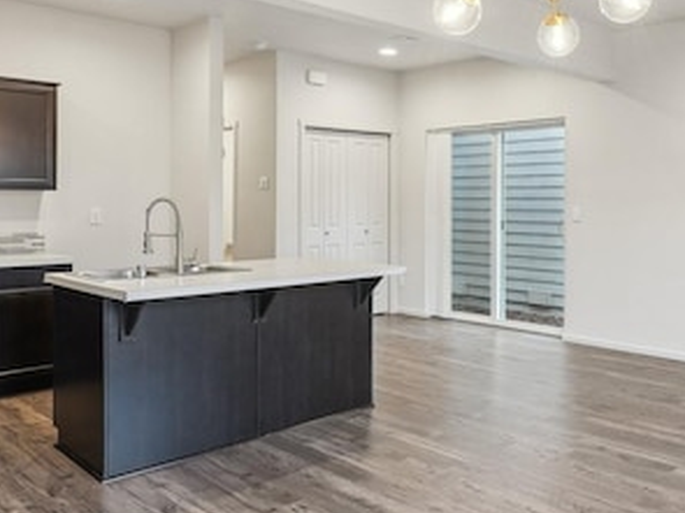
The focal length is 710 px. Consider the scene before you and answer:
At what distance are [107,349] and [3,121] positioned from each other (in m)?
2.54

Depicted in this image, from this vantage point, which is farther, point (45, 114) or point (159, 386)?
point (45, 114)

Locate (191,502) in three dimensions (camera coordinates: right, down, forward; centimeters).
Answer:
(-62, 104, 320)

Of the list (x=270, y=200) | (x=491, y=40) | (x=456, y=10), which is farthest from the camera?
(x=270, y=200)

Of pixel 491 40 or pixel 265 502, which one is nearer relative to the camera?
pixel 265 502

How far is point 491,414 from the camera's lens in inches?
168

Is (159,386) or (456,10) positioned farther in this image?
(159,386)

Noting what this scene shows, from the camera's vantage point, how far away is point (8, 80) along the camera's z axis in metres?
5.22

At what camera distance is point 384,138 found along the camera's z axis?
26.3 feet

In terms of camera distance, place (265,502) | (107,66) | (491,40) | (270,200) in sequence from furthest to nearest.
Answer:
(270,200) > (107,66) > (491,40) > (265,502)

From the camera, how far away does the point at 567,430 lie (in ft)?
12.8

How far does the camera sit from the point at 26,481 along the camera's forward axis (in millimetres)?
3529

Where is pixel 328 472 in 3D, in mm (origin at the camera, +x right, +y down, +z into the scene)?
(-46, 1012, 3456)

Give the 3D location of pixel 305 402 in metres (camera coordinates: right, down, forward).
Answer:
(-0.19, 0.83, 4.20)

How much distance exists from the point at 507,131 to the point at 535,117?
0.54m

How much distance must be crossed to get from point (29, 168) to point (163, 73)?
1385mm

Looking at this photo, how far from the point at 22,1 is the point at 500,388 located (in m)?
4.36

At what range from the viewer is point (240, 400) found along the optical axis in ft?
12.8

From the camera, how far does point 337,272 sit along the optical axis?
417 cm

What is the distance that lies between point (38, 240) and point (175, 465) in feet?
8.86

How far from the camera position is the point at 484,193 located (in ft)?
24.2

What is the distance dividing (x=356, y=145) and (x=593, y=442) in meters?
4.80

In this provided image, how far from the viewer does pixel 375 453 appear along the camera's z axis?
3677 millimetres
